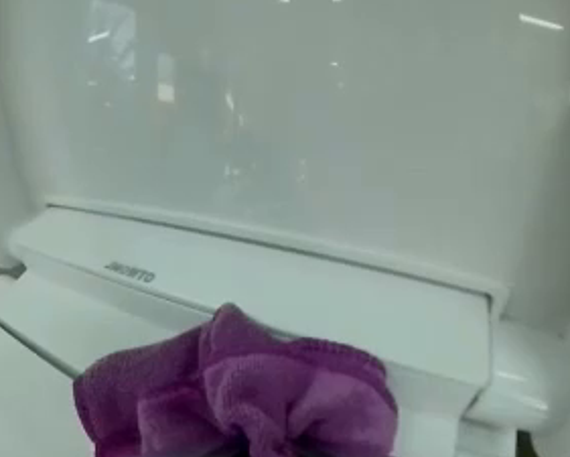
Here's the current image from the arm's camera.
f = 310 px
Camera-to-spot at (372,208) range?

0.137m

Who's farther from the camera here, the spot at (116,21) or the spot at (465,228)?

the spot at (116,21)

Give the depth of the spot at (295,82) relative to the camera.

0.130m

Quick one: depth of the spot at (295,25)?

0.121m

distance camera the spot at (431,135)

0.118m

